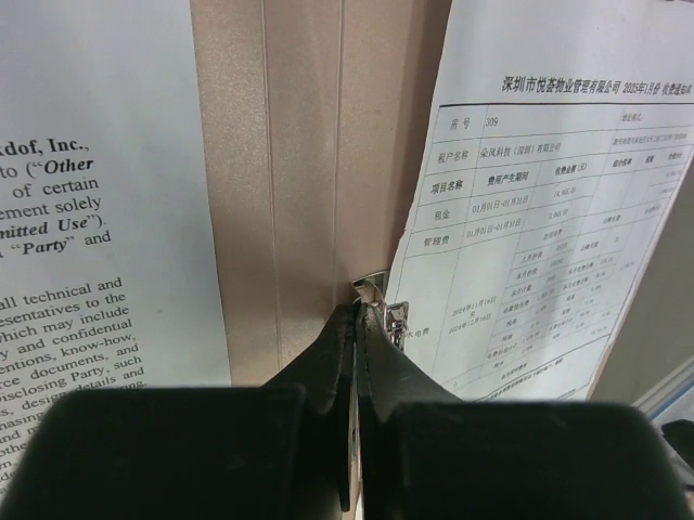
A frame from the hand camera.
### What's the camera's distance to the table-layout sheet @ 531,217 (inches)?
The camera is 7.2 in from the table-layout sheet @ 531,217.

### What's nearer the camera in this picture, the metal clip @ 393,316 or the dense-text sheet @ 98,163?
The dense-text sheet is nearer the lens.

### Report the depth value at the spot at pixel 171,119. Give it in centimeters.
9.6 cm, roughly.

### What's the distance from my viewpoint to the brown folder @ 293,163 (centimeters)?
Maybe 11.6 cm.

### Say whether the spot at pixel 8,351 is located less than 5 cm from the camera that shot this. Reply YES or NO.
NO

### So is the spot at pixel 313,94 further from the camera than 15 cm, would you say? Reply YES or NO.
NO

